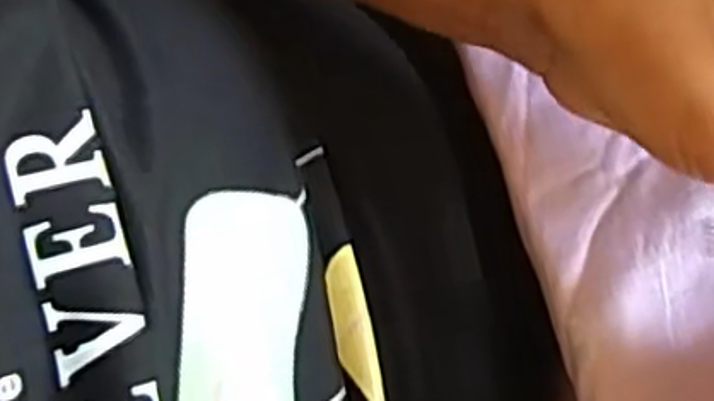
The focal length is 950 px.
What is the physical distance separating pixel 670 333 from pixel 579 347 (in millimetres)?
30

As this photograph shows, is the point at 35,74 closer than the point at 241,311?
Yes

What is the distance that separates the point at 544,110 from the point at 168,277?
157 millimetres

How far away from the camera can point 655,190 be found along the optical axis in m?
0.320

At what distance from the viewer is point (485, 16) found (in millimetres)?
264

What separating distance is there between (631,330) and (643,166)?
0.185 feet

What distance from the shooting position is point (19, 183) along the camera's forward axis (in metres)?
0.213

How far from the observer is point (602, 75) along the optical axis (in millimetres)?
233

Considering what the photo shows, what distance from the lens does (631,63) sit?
0.737 ft

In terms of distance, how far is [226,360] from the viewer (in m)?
0.249

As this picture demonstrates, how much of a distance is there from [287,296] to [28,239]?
74 mm

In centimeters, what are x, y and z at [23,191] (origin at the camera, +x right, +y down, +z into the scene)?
(-6.7, -0.3, 21.4)

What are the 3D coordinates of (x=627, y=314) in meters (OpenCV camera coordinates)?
(0.091, 0.038, 0.313)

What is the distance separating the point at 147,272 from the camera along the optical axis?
223 mm

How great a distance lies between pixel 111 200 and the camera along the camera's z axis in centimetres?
22.0

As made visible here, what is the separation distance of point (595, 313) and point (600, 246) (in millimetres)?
22

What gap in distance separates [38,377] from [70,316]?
13 millimetres

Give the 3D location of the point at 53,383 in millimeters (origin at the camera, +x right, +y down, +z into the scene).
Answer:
(-60, 36, 215)

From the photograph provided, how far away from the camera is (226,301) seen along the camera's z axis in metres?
0.250
